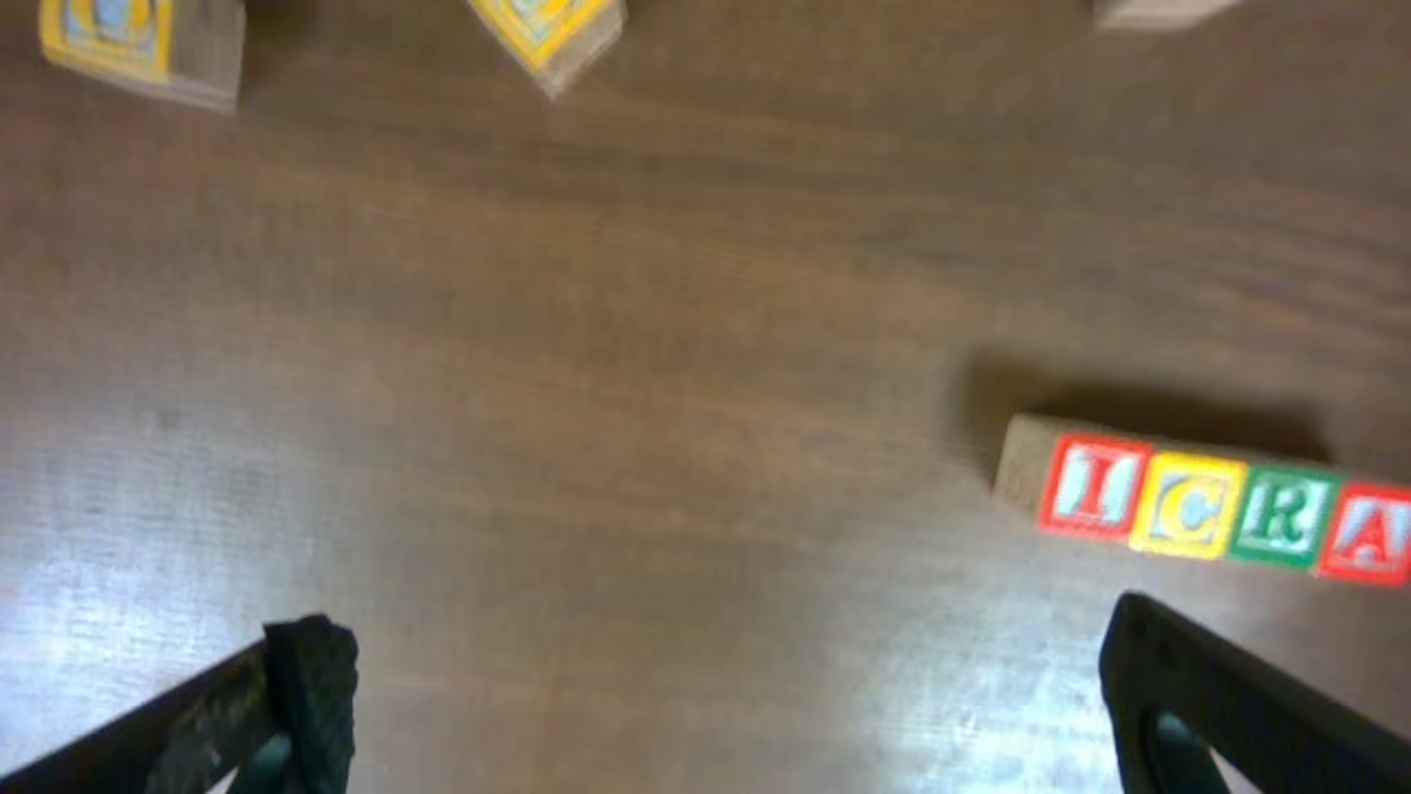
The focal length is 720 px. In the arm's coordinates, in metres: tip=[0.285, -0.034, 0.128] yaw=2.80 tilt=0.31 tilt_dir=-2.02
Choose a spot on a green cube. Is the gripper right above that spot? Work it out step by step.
Green cube: at (1290, 495)
Going straight down, the gripper lands at: (686, 438)
Error right in the picture ≈ 0.184 m
Error up in the picture ≈ -0.011 m
Picture right, in the arm's axes = (cos(yaw), sin(yaw)) = (cos(2.80), sin(2.80)) = (-0.942, 0.335)
Picture up, in the arm's axes = (-sin(yaw), cos(yaw)) = (-0.335, -0.942)
Move = error right × picture right + error up × picture up = 0.184 × (-0.942, 0.335) + (-0.011) × (-0.335, -0.942) = (-0.170, 0.072) m
Goal = tip + move = (0.285, -0.034) + (-0.170, 0.072) = (0.115, 0.038) m
Distance to move = √((-0.170)² + 0.072²) = 0.185 m
Lined up (within 0.02 m)? 0.185 ≥ 0.02, so no
